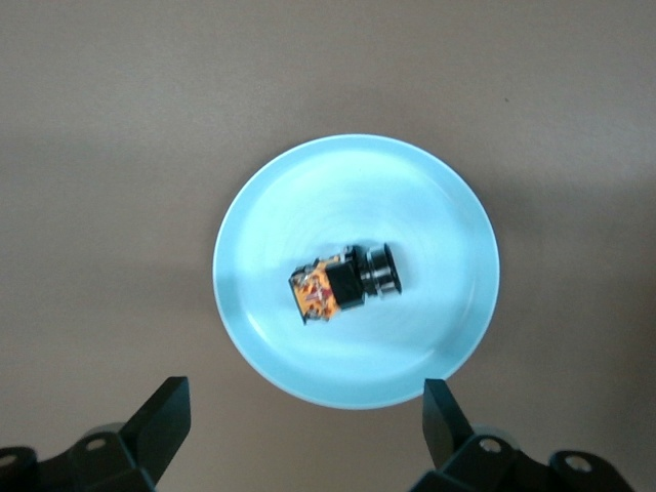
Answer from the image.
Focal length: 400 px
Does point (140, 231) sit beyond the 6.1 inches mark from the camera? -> Yes.
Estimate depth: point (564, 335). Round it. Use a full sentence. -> The camera is separated from point (564, 335) by 11 inches.
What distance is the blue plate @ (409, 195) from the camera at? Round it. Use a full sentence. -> The blue plate @ (409, 195) sits 10 inches from the camera.
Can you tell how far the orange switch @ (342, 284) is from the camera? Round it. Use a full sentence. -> From where the picture was taken, the orange switch @ (342, 284) is about 10 inches away.
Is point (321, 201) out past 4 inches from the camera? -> Yes.
